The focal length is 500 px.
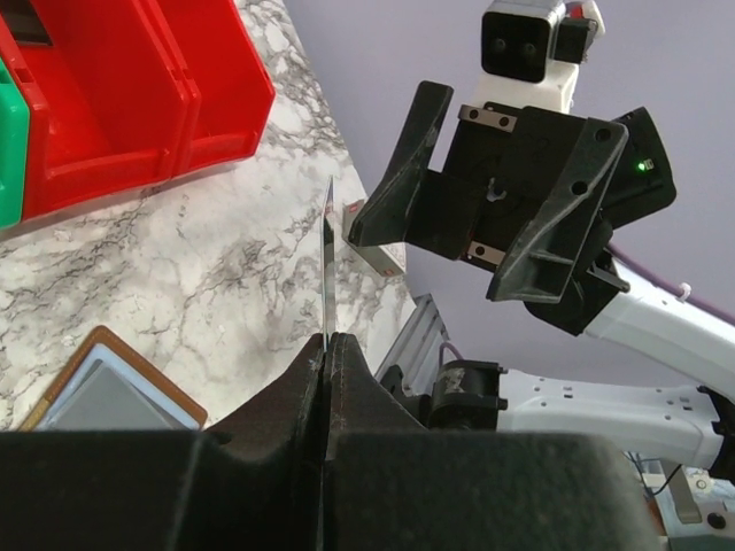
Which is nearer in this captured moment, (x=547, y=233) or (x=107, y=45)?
(x=547, y=233)

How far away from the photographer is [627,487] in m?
0.032

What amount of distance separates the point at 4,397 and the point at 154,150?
177 millimetres

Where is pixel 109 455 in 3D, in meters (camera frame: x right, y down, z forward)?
(-0.017, 0.012, 0.032)

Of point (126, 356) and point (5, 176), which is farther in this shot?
point (126, 356)

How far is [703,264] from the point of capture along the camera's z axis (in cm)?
67.8

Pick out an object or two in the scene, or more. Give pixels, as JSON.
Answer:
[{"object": "card", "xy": [327, 260]}]

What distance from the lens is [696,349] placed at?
40.5 cm

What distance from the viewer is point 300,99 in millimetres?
658

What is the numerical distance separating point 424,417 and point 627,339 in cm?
22.3

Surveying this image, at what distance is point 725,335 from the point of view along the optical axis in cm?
40.0

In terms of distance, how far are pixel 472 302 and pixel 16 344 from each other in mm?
665

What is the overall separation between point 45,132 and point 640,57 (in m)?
0.648

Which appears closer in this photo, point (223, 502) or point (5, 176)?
point (223, 502)

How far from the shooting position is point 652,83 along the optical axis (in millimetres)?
620

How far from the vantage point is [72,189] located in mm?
283

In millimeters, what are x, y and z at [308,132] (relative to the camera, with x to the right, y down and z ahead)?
(-78, -187, 653)

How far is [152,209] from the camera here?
380 millimetres
